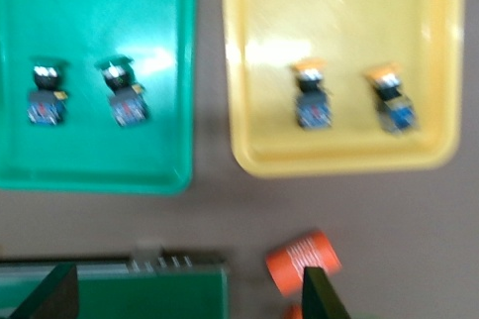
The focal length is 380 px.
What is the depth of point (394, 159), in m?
0.456
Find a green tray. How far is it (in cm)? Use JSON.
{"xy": [0, 165], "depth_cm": 46.7}
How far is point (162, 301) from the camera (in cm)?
42.9
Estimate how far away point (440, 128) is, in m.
0.454
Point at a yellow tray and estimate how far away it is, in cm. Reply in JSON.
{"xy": [345, 157], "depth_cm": 46.3}
